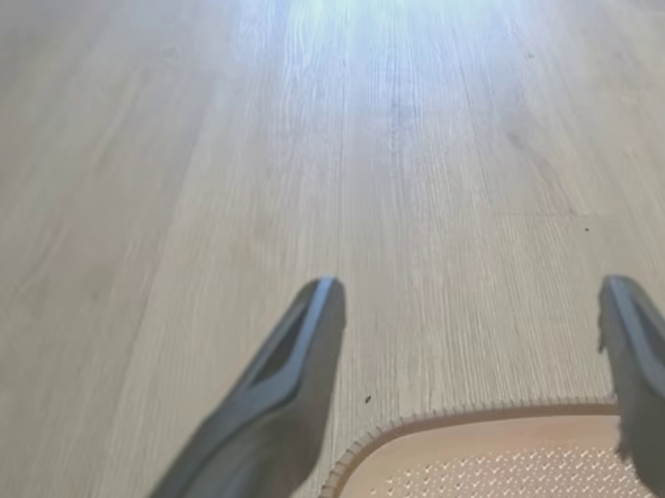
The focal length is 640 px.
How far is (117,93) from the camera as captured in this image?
991 millimetres

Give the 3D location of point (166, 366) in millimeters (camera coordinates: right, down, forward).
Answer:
(-151, 110, 664)

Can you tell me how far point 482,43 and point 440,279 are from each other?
22.19 inches

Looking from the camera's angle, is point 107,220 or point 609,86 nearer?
point 107,220

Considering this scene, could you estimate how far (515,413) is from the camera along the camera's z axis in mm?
414

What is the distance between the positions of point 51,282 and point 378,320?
34.0 centimetres

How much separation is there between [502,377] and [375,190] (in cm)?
31.0

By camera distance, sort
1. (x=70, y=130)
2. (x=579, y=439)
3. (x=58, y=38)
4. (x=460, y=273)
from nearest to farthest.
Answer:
(x=579, y=439)
(x=460, y=273)
(x=70, y=130)
(x=58, y=38)

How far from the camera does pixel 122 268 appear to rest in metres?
0.757

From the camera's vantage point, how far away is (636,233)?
750 millimetres

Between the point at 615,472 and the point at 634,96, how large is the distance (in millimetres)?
724

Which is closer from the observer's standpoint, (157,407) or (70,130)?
(157,407)

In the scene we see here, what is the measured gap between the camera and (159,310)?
712 millimetres

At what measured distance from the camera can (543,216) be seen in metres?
0.779

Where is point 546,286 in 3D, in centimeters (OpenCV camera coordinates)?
(23.8, 4.4, 69.8)

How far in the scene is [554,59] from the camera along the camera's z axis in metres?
1.058

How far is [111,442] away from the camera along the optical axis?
2.017 feet

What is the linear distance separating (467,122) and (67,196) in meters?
0.520

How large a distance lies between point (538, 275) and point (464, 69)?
461 millimetres

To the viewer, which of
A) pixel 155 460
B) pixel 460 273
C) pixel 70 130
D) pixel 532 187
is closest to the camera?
pixel 155 460

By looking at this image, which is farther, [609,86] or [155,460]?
[609,86]

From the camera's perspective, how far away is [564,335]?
2.131 ft

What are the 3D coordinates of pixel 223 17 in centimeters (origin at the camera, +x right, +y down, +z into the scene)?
(-18.2, -39.7, 115.1)
